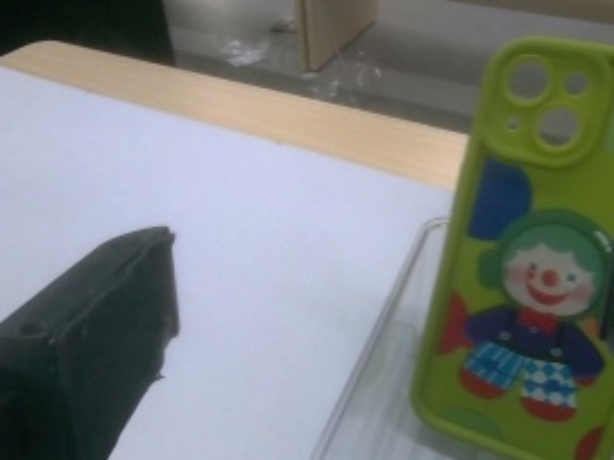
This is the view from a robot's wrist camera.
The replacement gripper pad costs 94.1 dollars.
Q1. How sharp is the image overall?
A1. The image is somewhat soft and grainy, with little fine detail.

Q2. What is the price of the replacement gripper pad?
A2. 94.1 dollars

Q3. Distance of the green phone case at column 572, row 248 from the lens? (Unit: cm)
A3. 16.3 centimetres

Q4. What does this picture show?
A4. A dark gripper finger reaches over a white surface with a wooden edge, with a decorated phone case and a clear plastic object on the right.

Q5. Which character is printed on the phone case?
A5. A smiling cartoon clown is printed on it.

